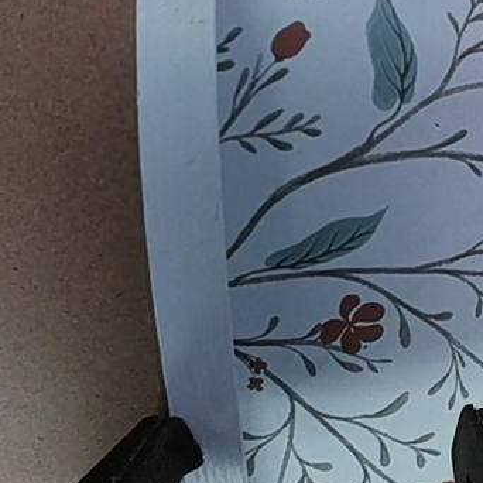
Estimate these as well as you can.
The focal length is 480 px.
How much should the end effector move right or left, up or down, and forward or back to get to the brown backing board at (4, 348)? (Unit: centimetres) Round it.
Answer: 7 centimeters left, 2 centimeters up and 0 centimeters forward.
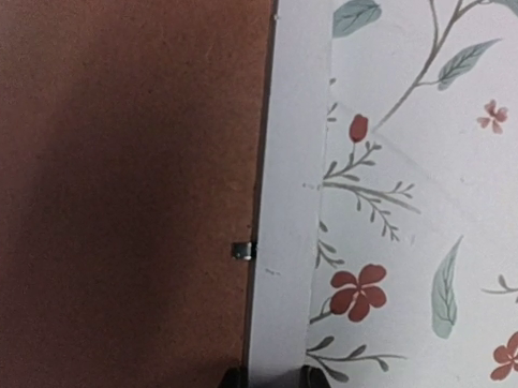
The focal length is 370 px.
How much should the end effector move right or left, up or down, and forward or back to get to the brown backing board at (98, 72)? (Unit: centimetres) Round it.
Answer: 5 centimeters left, 8 centimeters up and 4 centimeters forward.
